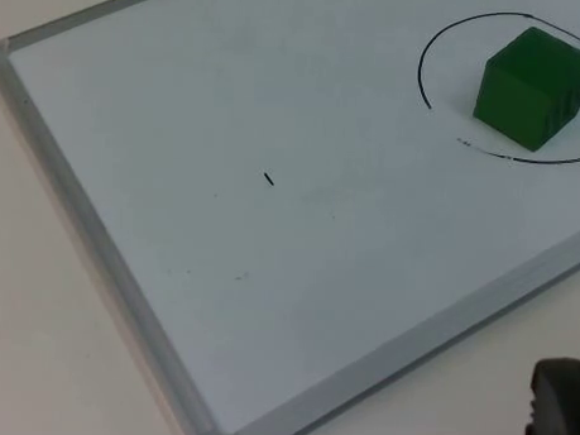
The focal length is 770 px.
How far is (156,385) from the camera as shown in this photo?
0.418 metres

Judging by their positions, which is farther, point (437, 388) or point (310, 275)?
point (310, 275)

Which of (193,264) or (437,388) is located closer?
(437,388)

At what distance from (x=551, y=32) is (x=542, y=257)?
0.212m

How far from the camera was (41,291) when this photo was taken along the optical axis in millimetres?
458

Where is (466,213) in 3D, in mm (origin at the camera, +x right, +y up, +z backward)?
(110, 3, -483)

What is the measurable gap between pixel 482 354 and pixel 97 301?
0.219 m

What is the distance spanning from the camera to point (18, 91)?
56.8cm

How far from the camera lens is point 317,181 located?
50.3cm

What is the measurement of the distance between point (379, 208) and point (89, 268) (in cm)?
18.3

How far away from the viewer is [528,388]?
1.350ft

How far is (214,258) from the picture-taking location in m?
0.468

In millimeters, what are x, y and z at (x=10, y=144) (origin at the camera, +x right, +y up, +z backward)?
(-193, 50, -534)

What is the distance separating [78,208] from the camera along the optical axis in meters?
0.497

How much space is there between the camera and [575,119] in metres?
0.529

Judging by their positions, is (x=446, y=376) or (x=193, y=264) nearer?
(x=446, y=376)

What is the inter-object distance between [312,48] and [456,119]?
126 millimetres
